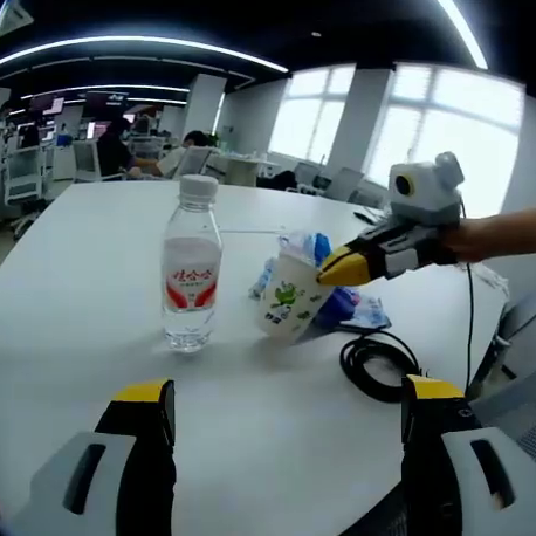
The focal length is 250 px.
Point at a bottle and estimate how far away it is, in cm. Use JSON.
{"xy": [192, 245], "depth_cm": 19.1}
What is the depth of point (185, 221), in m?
0.19
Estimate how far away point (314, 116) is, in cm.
337.9
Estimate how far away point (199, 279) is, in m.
0.21
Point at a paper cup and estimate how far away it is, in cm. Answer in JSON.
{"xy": [294, 297], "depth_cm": 24.9}
